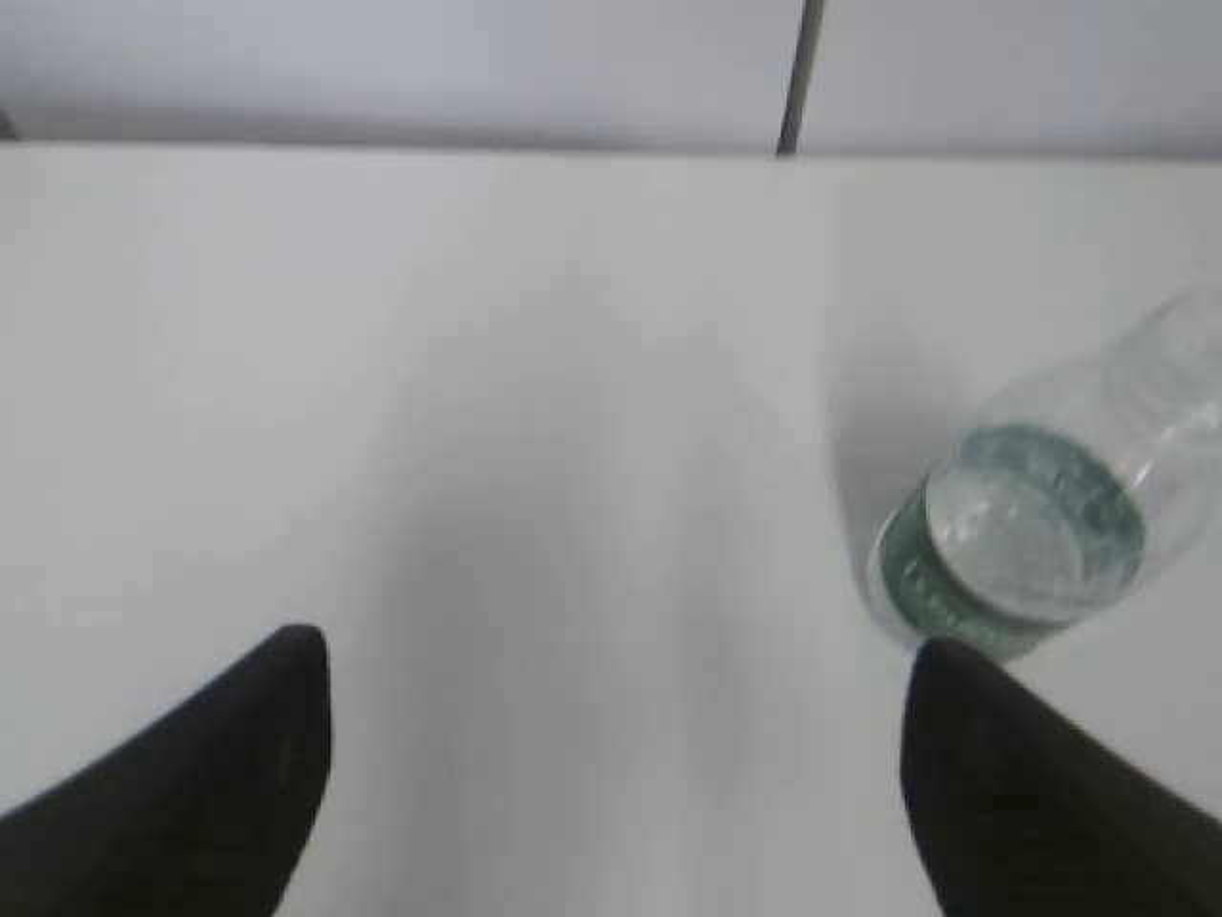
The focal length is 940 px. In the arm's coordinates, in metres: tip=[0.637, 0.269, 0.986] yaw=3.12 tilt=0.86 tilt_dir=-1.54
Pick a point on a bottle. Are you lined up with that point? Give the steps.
Bottle: pixel (1079, 486)
Where the gripper would land if lowered straight down: (659, 830)
Gap right in the picture ≈ 0.106 m
Gap up in the picture ≈ 0.069 m
Picture right, in the arm's axes = (cos(yaw), sin(yaw)) = (cos(3.12), sin(3.12)) = (-1.000, 0.022)
Picture up, in the arm's axes = (-sin(yaw), cos(yaw)) = (-0.022, -1.000)
Move = gap right · picture right + gap up · picture up = 0.106 · (-1.000, 0.022) + 0.069 · (-0.022, -1.000) = (-0.108, -0.067) m
Goal = tip + move = (0.637, 0.269) + (-0.108, -0.067) = (0.529, 0.202) m
Distance to move = √((-0.108)² + (-0.067)²) = 0.127 m
Lined up (within 0.02 m)? 0.127 ≥ 0.02, so no
